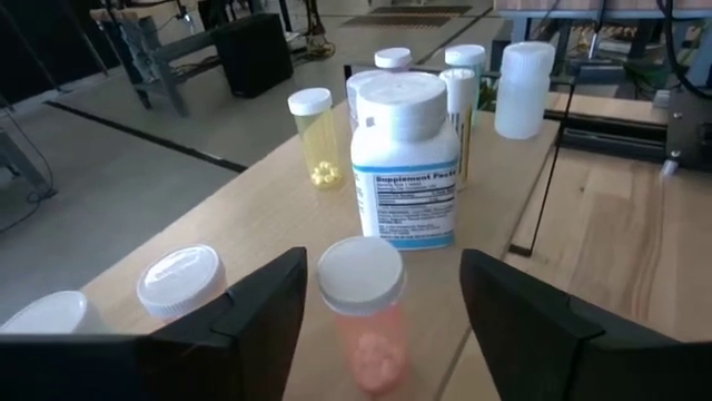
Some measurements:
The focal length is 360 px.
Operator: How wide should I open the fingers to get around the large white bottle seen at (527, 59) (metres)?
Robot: ~0.032 metres
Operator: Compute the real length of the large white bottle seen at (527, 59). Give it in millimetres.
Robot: ~65 millimetres
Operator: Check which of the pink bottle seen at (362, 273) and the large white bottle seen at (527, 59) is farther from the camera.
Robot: the large white bottle
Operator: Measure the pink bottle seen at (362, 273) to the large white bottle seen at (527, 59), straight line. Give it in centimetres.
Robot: ~21.0 centimetres
